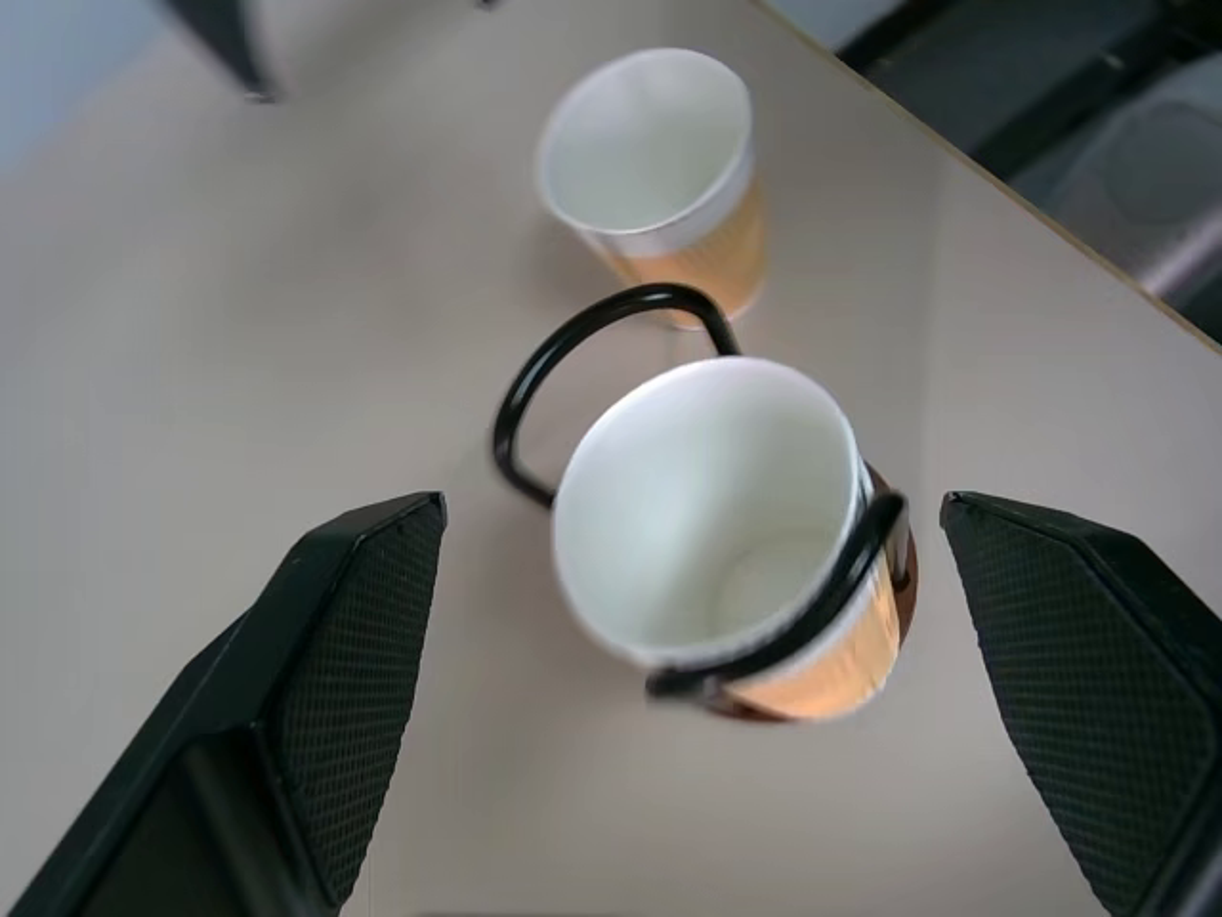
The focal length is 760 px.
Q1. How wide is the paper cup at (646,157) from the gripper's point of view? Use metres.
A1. 0.068 metres

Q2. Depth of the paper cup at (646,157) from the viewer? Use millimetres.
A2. 268 millimetres

